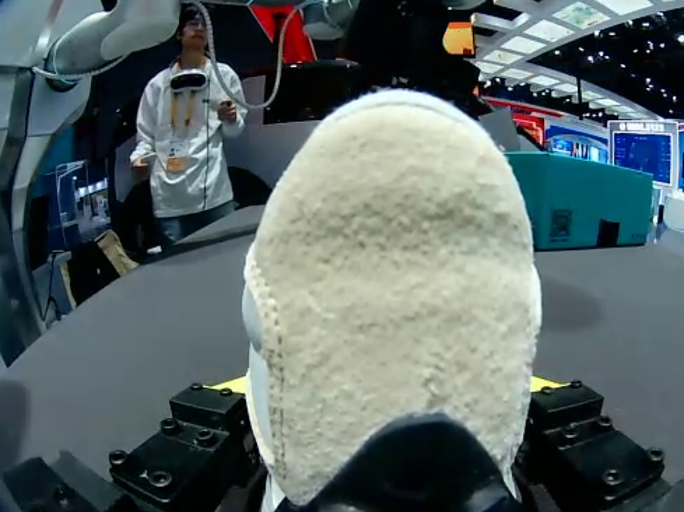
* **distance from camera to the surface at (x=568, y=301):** 21 cm
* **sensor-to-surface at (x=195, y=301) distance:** 27 cm
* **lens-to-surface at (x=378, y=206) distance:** 5 cm
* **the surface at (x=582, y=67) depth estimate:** 389 cm
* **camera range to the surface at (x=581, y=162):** 30 cm
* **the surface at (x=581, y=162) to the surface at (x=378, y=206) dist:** 43 cm
